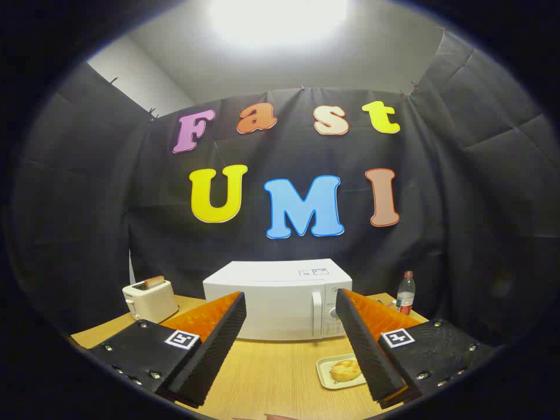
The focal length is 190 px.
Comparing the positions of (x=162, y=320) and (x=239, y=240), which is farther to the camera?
(x=239, y=240)

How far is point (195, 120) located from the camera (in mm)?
1000

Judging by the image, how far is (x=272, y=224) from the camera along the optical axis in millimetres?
828

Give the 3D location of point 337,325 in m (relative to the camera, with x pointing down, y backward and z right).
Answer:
(0.371, -0.423, 0.156)

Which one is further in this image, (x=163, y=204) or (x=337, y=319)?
(x=163, y=204)

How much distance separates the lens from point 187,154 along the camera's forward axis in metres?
0.949

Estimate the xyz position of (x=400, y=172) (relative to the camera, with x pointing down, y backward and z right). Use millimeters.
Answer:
(-214, -779, 578)

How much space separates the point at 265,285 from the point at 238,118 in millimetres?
992

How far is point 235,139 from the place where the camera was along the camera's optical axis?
93.5 centimetres

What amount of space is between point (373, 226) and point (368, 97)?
90.4cm

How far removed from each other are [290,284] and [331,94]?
1165mm

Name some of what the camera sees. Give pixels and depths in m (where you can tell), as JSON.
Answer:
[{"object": "microwave", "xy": [278, 300], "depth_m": 0.438}, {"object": "food", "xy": [345, 369]}]

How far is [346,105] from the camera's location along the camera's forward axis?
894mm

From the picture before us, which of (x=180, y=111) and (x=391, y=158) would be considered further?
(x=180, y=111)

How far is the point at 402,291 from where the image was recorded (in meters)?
0.465

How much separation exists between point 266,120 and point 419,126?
2.874 feet

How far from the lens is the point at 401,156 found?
790 millimetres

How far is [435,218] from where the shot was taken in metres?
0.676
